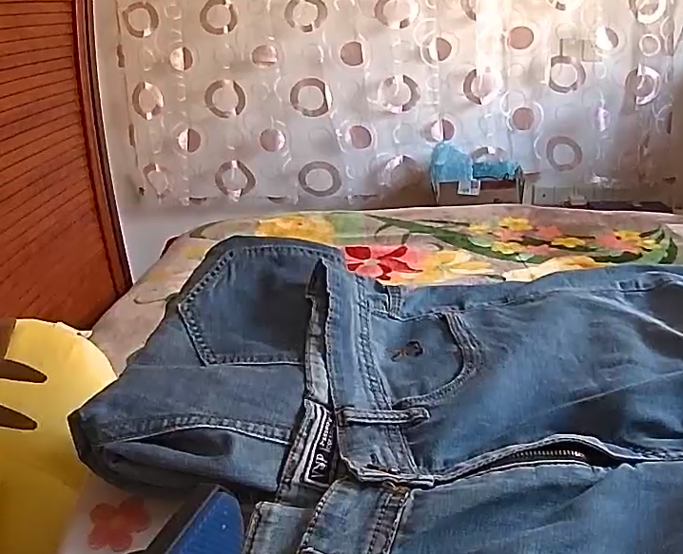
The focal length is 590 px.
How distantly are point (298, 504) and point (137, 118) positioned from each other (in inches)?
80.76

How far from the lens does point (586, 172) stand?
6.680ft

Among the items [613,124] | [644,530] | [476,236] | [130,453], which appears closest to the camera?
[644,530]

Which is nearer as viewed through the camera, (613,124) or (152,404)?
(152,404)

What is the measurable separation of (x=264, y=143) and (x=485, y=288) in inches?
67.72

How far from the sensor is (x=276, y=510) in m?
0.25

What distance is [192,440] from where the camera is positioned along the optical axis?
29.9 centimetres

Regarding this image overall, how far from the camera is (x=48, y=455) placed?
55.0 cm

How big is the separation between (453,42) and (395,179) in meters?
0.53

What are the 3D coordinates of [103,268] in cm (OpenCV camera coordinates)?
(-53.3, -2.8, 123.7)

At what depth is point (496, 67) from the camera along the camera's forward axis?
6.358ft

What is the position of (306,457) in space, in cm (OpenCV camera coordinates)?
(-2.1, 9.6, 30.8)

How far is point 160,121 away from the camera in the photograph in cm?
206.2

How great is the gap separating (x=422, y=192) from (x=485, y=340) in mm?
1756

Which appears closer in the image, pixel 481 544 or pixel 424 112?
pixel 481 544

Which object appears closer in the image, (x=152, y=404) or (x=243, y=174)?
(x=152, y=404)

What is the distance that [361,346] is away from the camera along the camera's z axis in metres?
0.40

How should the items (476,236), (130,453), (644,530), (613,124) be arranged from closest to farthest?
1. (644,530)
2. (130,453)
3. (476,236)
4. (613,124)

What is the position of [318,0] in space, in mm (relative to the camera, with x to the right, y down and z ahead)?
(-122, -942, 1874)

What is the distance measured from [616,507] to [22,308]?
0.98m

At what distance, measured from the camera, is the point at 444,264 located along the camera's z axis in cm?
121.7

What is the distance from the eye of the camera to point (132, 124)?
2.07 metres

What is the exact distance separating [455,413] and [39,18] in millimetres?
1075
